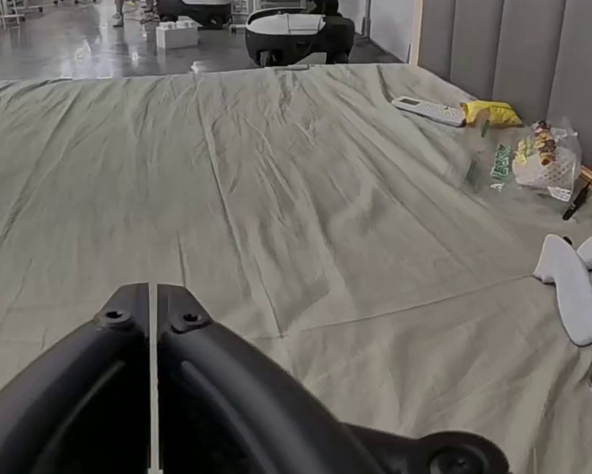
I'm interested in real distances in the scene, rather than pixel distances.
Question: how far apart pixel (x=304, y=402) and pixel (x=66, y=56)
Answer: Close to 362.2 cm.

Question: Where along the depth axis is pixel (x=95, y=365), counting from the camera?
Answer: About 7.7 cm from the camera.

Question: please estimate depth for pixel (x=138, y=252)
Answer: That's 43.1 cm.

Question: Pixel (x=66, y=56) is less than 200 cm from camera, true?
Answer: No

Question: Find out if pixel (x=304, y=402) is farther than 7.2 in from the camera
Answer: No

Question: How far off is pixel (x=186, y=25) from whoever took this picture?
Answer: It's about 304.8 cm away.

